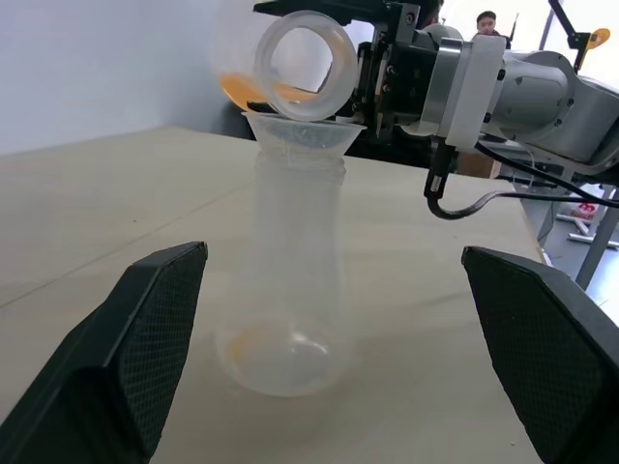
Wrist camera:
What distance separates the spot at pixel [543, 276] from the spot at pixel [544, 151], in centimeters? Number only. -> 24.1
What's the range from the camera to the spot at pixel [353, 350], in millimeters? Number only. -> 253
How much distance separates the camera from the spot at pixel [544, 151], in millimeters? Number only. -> 269
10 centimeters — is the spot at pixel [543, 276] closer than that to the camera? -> Yes
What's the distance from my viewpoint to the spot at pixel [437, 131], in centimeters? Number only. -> 22.6
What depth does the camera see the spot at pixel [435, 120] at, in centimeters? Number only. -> 22.0
